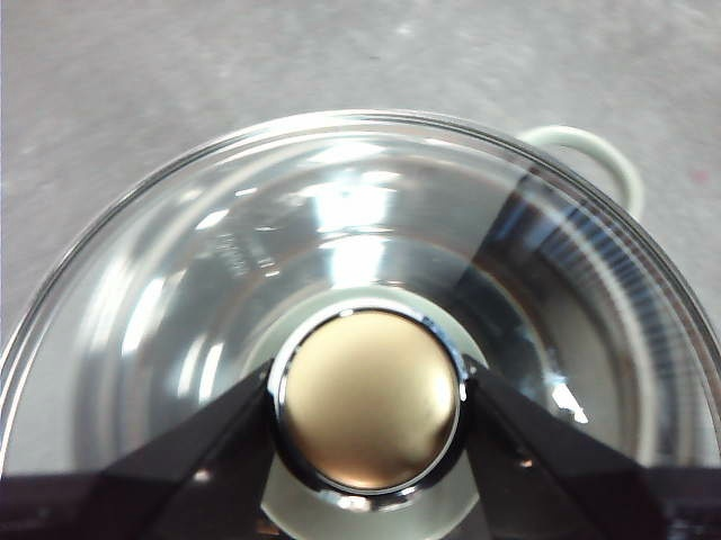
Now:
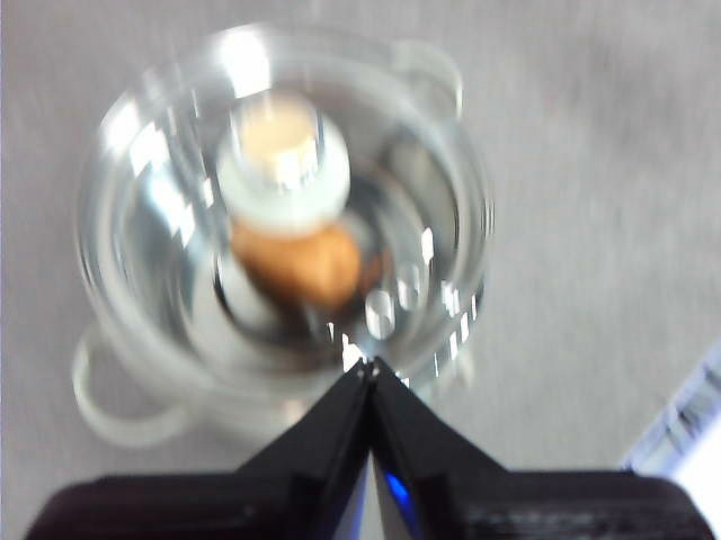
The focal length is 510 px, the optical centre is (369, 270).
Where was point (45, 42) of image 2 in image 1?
[71, 44]
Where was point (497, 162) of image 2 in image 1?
hidden
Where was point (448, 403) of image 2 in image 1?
out of view
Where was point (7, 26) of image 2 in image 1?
[27, 21]
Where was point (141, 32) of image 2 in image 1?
[187, 39]
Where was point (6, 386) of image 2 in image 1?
out of view
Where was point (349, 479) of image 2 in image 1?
on the gripper
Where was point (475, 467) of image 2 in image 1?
on the gripper
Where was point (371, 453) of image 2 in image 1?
on the gripper
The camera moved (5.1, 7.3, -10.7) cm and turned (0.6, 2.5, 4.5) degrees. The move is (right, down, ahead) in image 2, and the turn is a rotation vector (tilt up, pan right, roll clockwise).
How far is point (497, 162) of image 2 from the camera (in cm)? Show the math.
In image 1: hidden, so can't triangulate
Estimated depth ≈ 49.9 cm
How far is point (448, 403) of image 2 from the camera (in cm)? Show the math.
In image 1: out of view, so can't triangulate
Estimated depth ≈ 40.8 cm
